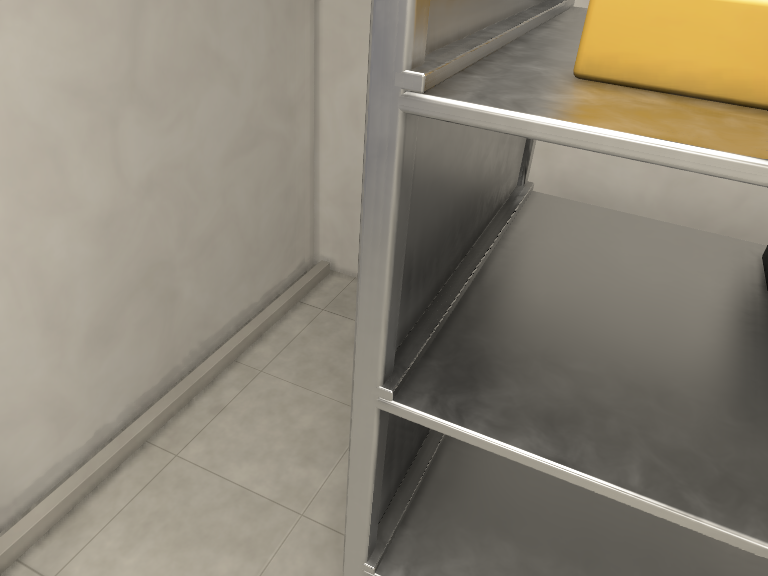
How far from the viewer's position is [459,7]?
2.666ft

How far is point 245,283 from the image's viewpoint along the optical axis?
309.1 centimetres

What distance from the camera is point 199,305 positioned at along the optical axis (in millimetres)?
2780

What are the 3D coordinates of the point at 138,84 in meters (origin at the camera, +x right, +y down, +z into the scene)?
(-0.867, -0.718, 2.083)

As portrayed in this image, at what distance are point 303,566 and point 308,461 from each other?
46.2cm

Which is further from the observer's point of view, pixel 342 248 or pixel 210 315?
pixel 342 248

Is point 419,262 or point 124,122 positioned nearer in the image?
point 419,262

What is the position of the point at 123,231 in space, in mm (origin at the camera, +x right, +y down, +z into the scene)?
(-978, -212, 2216)

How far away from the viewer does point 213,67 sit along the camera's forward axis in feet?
7.89

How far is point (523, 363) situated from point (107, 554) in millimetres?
1767

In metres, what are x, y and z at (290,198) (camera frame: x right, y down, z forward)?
(-0.517, -0.495, 3.262)

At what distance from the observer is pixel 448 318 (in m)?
1.13

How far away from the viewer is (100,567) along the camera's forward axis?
201.2cm

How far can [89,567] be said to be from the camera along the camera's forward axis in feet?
6.59

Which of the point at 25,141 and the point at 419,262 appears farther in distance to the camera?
the point at 25,141

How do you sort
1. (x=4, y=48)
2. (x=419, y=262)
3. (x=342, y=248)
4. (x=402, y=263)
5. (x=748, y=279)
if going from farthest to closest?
(x=342, y=248) > (x=4, y=48) > (x=748, y=279) > (x=419, y=262) > (x=402, y=263)

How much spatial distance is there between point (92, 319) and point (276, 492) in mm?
961

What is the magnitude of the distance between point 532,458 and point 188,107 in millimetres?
2026

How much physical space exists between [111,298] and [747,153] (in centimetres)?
219.5

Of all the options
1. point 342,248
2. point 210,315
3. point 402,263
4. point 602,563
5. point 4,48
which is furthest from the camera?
point 342,248

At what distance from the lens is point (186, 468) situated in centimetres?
237.7

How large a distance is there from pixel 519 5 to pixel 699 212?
1.92 m

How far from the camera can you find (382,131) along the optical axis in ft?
2.34
